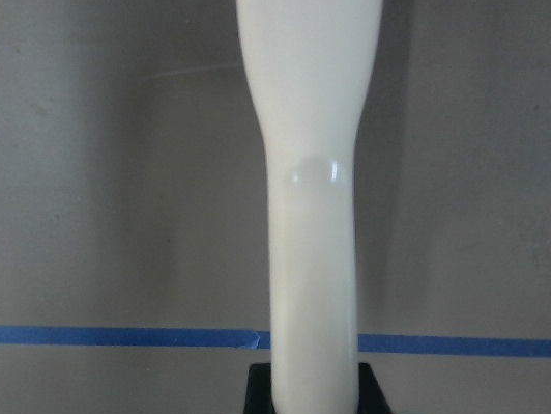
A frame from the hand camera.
### How much distance separates the camera from the spot at pixel (185, 279) (cm)? Tell me briefly.
About 21.5 centimetres.

### How much distance separates the camera from the spot at pixel (344, 406) (cm)? Tell me briefly.
About 12.3 centimetres.

### How much distance separates the camera from the spot at pixel (537, 369) (cm)? Tell me briefly.
About 23.0 centimetres.

### How much distance separates the camera from the spot at pixel (443, 3) (cm)? Tell me briefly.
About 17.9 centimetres.

### How much distance separates the camera from the spot at pixel (173, 329) (cm)? Tell me briefly.
About 22.2 centimetres.

### How much distance separates the camera from the spot at pixel (480, 187) (cm)? Tell me briefly.
About 20.1 centimetres.

### How far does the spot at pixel (143, 29) lie from the point of view of this shot (cm)? Tell me briefly.
It's 18.2 centimetres away.

